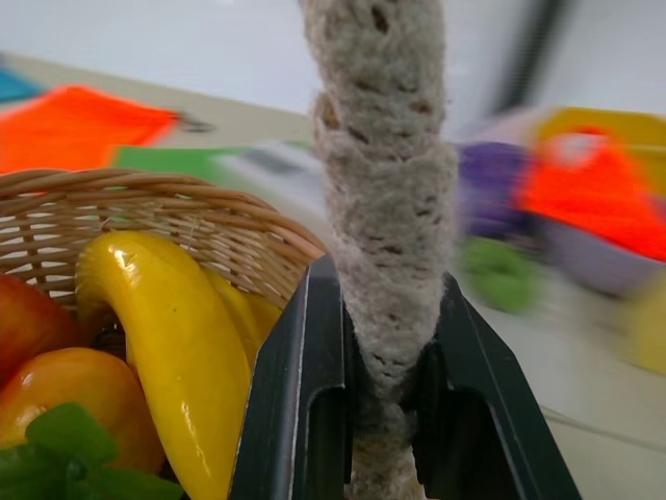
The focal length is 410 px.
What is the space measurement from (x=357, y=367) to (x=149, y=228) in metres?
0.17

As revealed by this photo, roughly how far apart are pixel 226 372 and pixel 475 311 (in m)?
0.10

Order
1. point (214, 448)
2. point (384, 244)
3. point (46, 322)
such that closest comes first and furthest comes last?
1. point (384, 244)
2. point (214, 448)
3. point (46, 322)

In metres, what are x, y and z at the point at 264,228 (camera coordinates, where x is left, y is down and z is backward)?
(0.030, -0.010, -0.196)

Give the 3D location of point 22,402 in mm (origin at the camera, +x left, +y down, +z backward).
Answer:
(103, 51, -136)

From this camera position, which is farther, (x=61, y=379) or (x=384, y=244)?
(x=61, y=379)

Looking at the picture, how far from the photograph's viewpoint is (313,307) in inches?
2.62

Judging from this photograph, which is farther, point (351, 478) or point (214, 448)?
point (214, 448)

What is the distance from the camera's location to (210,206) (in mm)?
200

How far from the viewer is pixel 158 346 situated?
14.2cm

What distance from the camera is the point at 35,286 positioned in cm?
18.7

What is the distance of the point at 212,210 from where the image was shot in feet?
0.66

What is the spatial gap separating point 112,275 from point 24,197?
63 mm

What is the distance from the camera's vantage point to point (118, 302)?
0.513ft

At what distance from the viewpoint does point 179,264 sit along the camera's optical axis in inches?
6.40

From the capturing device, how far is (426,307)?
0.192 feet

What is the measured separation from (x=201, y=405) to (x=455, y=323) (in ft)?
0.33

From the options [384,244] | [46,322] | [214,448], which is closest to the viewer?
[384,244]

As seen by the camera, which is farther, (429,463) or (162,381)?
(162,381)

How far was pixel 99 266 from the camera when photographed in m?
0.16

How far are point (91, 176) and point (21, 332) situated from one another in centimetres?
7.2

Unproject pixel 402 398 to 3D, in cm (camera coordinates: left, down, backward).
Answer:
(-1.2, 2.4, -6.5)

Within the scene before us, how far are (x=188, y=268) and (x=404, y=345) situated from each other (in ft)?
0.41
